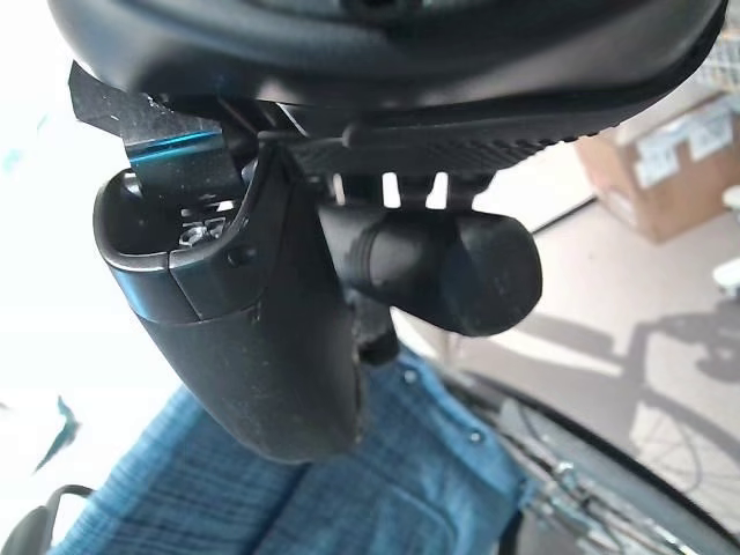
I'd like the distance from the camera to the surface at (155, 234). Close to 6.2 cm.
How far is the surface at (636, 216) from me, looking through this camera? It's 90.9 cm away.
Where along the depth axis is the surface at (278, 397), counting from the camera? The depth is 7.4 cm.
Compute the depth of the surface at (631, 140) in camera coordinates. It's roughly 72.7 cm from the lens.
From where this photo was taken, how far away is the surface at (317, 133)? The camera is 6.2 cm from the surface at (317, 133).
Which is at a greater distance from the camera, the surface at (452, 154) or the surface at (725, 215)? The surface at (725, 215) sits farther back.
